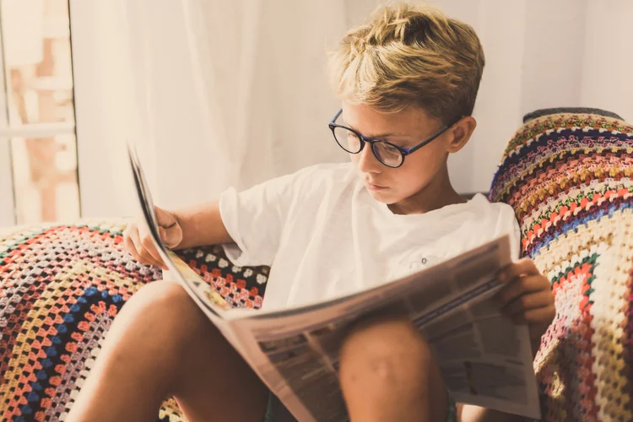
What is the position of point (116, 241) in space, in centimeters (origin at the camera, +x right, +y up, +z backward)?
(-34, -5, -106)

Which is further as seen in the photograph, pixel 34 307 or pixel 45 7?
pixel 45 7

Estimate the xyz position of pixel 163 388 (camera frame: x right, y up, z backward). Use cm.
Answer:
(-20, -23, -79)

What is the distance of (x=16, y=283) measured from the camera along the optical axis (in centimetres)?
94

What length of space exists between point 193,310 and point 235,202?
0.77ft

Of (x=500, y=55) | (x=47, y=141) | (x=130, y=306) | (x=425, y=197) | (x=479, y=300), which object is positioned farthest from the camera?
(x=47, y=141)

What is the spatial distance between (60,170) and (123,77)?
28.6 inches

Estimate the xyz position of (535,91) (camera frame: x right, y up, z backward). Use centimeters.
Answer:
(50, 27, -140)

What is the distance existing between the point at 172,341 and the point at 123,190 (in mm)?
612

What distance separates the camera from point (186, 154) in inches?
48.6

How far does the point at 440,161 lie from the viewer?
3.09 feet

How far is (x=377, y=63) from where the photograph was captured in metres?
0.86

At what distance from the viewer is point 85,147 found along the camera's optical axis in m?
1.41

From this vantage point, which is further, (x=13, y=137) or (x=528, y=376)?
(x=13, y=137)

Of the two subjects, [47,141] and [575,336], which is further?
[47,141]

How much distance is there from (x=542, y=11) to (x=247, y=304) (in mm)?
909

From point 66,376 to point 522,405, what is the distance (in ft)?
2.15

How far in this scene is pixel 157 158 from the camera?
3.99ft

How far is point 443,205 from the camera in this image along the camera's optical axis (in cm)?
98

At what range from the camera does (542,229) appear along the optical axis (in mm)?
854

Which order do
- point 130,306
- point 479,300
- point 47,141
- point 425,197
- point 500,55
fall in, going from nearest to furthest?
1. point 479,300
2. point 130,306
3. point 425,197
4. point 500,55
5. point 47,141

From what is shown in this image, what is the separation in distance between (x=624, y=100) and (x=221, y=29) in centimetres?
84

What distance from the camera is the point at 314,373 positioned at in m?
0.72
